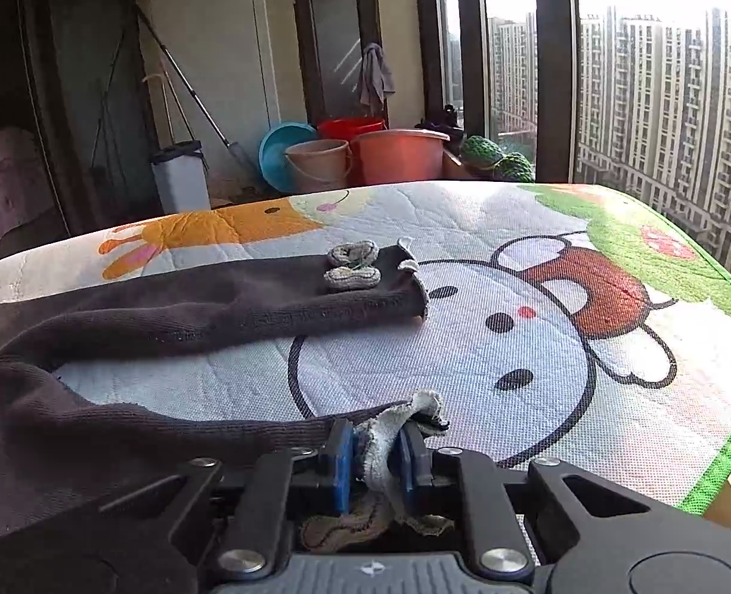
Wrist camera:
1. What distance is the spot at (x=67, y=64) from the camera at, in cm?
about 123.0cm
2. I'm trying to figure out if the spot at (x=334, y=173) or the spot at (x=276, y=288) is closer to the camera. Which?
the spot at (x=276, y=288)
3. whats closer to the camera the spot at (x=123, y=451) or the spot at (x=486, y=68)
the spot at (x=123, y=451)
4. Tell me the distance from the viewpoint to the spot at (x=577, y=250). [cm]
about 30.5cm
5. Please report the distance between the lens and the spot at (x=119, y=291). [cm]
about 30.8cm
6. Tell me how far it is between the spot at (x=67, y=64) and the spot at (x=123, y=451). [cm]
about 177.2cm
7. How far from the spot at (x=577, y=250) is the spot at (x=486, y=68), in cm?
about 146.4cm
